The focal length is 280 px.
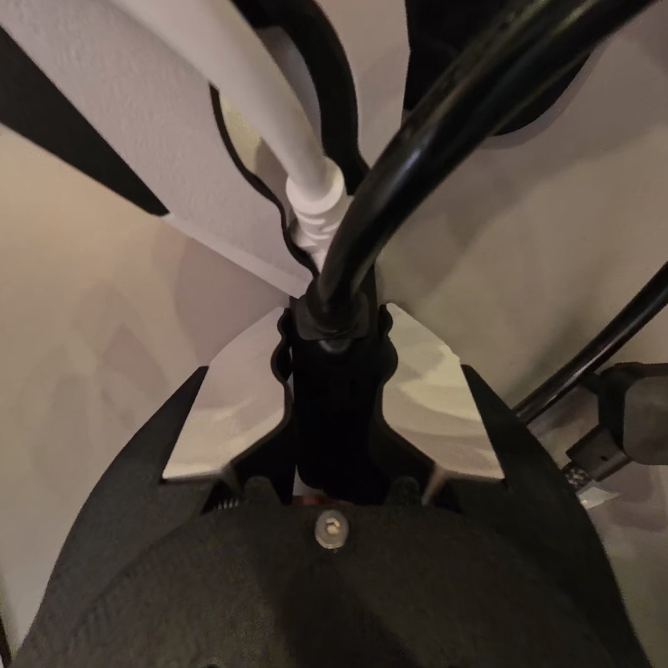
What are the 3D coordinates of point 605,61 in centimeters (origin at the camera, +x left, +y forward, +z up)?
(-14.4, 14.9, 14.5)

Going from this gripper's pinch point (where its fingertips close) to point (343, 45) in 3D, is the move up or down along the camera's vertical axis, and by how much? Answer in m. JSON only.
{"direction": "up", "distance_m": 0.052}

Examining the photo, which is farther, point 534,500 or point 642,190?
point 642,190

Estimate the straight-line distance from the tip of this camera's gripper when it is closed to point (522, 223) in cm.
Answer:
10.8

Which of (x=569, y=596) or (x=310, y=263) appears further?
(x=310, y=263)

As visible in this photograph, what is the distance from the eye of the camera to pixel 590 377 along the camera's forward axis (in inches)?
4.73

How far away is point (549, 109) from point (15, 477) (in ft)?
1.123

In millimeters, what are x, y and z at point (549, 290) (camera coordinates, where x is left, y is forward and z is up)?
(-109, 142, 22)

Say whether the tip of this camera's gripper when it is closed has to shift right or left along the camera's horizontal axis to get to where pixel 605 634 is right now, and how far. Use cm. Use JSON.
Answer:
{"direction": "right", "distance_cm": 4.0}

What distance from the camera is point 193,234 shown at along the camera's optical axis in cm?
7.0

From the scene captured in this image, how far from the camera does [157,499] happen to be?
57 mm

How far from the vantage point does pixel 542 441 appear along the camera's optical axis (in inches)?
5.36

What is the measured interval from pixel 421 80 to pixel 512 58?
0.491 ft

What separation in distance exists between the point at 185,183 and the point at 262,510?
0.224 ft

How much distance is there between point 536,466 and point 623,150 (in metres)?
0.182

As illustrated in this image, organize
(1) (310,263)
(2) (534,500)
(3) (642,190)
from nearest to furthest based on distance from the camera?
(2) (534,500) → (1) (310,263) → (3) (642,190)

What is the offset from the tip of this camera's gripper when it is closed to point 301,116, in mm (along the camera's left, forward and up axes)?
(6, -89, 31)

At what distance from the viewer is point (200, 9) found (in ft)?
0.122

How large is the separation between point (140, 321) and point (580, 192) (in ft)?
0.792

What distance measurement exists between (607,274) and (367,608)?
0.591 ft

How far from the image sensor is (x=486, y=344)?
141 millimetres

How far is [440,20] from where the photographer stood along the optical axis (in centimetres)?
13.5

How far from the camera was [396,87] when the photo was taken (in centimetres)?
7.2

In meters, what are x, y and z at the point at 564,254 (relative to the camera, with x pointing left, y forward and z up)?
(-0.117, 0.143, 0.040)

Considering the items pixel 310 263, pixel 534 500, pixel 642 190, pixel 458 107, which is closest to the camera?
pixel 458 107

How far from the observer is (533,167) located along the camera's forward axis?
0.147 meters
